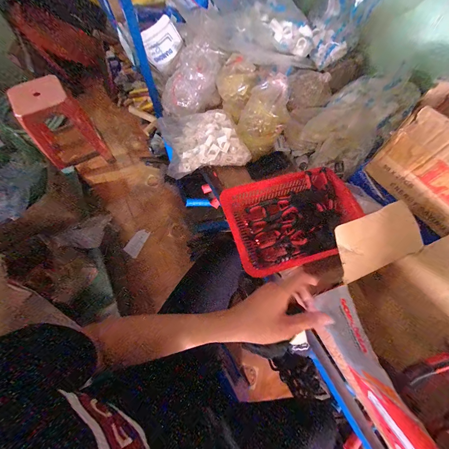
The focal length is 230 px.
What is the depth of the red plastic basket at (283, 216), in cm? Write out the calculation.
Endpoints: (233, 239), (357, 202)
Physical size ≈ 28.5 cm
Size in the image = √((357 − 233)² + (239 − 202)²) = 129 px
Distance = focal length × physical size ÷ size in the image = 230 × 28.5 ÷ 129 = 50.8 cm
